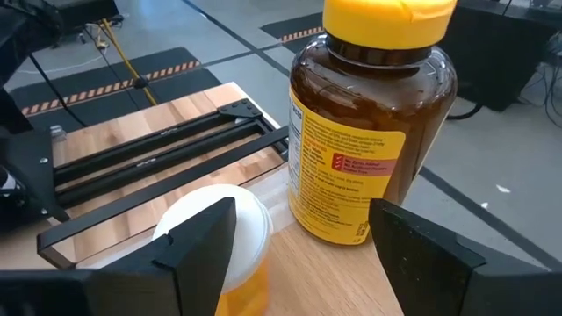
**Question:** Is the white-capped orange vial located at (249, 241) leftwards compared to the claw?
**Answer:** yes

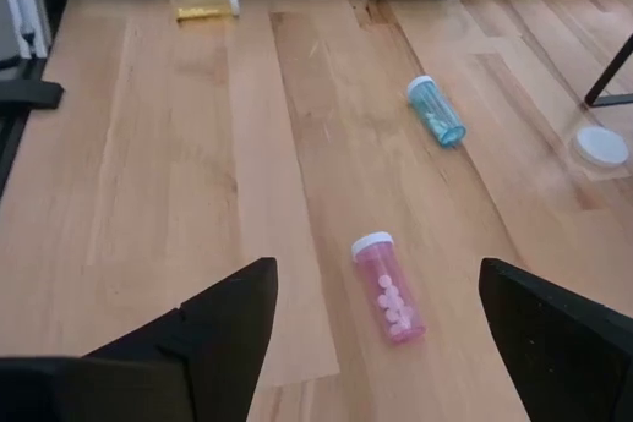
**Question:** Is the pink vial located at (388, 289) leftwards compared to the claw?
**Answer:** no

